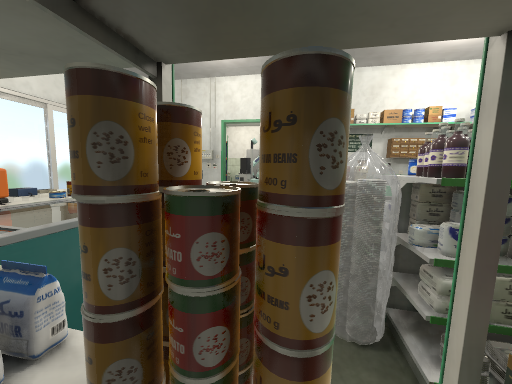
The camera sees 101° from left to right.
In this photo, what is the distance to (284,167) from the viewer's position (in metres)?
0.15

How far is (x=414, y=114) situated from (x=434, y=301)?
4000 millimetres

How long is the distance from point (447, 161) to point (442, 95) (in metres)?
4.14

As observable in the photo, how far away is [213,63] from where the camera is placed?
417.6 cm

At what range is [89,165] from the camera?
177 millimetres

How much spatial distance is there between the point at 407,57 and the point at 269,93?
16.595 feet

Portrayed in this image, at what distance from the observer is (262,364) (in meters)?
0.18

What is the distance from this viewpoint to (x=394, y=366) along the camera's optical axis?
1.23 m

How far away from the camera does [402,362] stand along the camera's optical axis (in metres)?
1.26

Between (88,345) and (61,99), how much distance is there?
471.2 cm

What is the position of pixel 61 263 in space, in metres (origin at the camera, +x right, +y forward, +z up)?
(-0.770, 0.843, -0.283)

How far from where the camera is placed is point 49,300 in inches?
15.74

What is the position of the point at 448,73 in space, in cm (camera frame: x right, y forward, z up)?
(351.0, 388.6, 216.0)

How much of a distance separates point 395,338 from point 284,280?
1812 mm

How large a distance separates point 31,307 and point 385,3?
68.2 centimetres

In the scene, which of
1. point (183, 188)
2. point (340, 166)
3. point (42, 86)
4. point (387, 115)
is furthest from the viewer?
point (387, 115)

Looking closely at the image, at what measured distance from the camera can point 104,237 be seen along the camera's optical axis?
7.37 inches

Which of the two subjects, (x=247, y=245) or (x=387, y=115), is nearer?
(x=247, y=245)

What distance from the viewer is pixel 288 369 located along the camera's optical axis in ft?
0.55

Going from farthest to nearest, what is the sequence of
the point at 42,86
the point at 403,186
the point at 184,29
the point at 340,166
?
1. the point at 42,86
2. the point at 403,186
3. the point at 184,29
4. the point at 340,166

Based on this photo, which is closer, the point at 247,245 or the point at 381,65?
the point at 247,245

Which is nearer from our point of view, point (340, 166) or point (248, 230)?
point (340, 166)

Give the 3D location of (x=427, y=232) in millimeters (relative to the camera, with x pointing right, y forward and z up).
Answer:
(969, 1204, -229)
